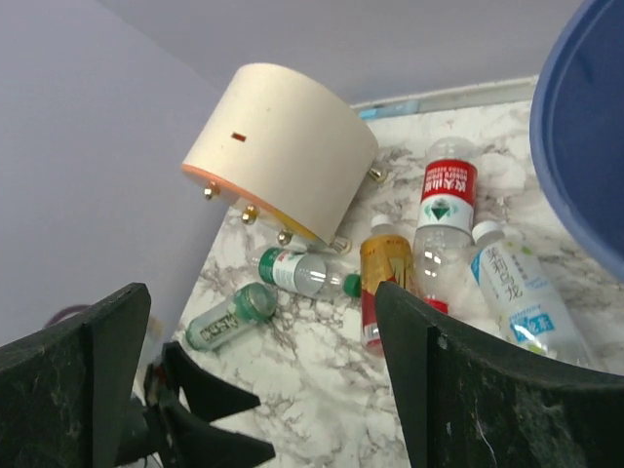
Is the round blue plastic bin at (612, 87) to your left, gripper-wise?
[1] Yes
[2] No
2

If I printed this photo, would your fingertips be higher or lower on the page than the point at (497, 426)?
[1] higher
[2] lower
1

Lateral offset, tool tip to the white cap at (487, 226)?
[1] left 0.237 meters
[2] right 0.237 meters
2

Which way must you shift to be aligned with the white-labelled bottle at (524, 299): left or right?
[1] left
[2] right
2

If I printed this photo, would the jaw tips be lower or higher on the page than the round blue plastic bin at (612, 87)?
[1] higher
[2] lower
2

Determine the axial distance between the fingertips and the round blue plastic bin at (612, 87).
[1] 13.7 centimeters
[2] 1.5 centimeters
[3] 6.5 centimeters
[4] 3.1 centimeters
1

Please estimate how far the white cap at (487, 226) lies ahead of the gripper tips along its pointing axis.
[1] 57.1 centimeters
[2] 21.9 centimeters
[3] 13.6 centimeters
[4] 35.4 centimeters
2

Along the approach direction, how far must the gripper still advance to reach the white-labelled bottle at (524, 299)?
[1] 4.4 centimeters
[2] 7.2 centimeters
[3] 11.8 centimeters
3

